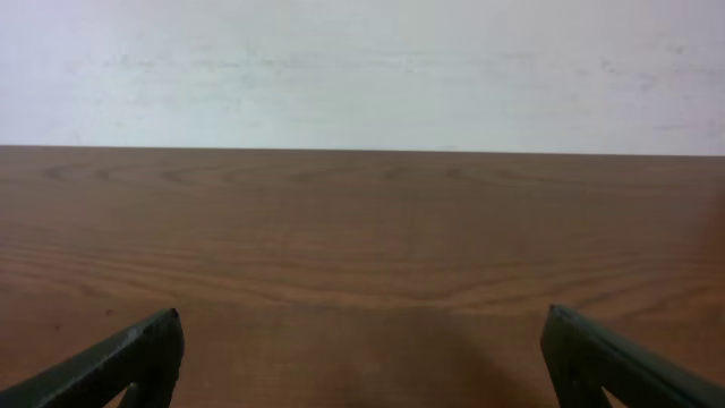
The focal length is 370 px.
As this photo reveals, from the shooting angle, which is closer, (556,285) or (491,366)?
(491,366)

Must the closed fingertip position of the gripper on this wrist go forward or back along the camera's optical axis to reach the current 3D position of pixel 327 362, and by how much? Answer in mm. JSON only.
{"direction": "forward", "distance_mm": 179}

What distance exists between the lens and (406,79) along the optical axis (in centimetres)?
52.7

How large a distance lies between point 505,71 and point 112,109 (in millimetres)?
618

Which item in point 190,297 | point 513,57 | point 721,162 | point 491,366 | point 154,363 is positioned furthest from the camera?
point 721,162

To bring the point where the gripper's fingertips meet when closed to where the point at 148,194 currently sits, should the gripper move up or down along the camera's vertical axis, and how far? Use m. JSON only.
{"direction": "up", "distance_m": 0.046}

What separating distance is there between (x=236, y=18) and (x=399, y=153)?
0.307 metres

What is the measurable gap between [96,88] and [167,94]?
119 millimetres

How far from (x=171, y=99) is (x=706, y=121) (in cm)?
79.3

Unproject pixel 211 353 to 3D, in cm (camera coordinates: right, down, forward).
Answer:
(-11.4, 11.6, 28.1)

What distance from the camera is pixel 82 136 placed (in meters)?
0.633

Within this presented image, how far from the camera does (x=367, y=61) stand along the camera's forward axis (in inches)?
20.49

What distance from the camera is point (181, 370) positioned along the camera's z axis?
269mm

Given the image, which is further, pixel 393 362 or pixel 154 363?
pixel 393 362

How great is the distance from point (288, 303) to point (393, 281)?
0.323 feet

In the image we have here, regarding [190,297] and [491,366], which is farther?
[190,297]

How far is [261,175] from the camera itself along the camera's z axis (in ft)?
1.752

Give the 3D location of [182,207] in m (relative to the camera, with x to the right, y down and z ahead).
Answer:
(-0.222, 0.007, 0.461)

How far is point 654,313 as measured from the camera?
1.013 feet

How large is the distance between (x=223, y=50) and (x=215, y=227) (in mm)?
276

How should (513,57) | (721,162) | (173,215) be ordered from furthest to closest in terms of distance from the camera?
(721,162) > (513,57) > (173,215)

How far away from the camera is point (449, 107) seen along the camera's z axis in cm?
54.0

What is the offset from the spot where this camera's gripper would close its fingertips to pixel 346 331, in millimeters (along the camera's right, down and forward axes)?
(-10, 70, 203)

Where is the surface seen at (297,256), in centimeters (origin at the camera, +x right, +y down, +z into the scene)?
(-6.4, 5.6, 37.8)

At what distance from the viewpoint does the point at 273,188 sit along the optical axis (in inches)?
19.71

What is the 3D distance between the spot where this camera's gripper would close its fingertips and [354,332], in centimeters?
21.3

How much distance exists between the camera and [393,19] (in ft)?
1.607
